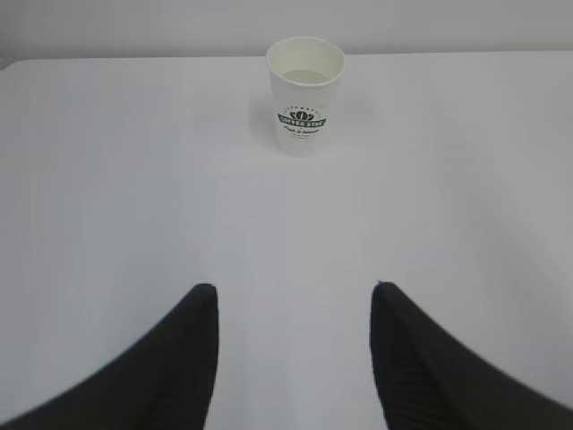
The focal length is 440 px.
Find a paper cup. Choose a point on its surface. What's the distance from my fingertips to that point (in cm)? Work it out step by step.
Where the fingertips would meet: pixel (294, 316), depth ~ 12.0 cm
Paper cup: pixel (305, 64), depth ~ 51.5 cm
Ahead = object depth - fingertip depth = 51.5 - 12.0 = 39.5 cm
Right of the fingertips ~ 2.0 cm
Down from the fingertips ~ -19.0 cm
Distance = sqrt(ahead**2 + right**2 + down**2) = sqrt(39.5**2 + 2.0**2 + (-19.0)**2) = 43.9 cm
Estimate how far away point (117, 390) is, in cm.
7.2
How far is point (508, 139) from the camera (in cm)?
56.5
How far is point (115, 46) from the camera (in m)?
0.67
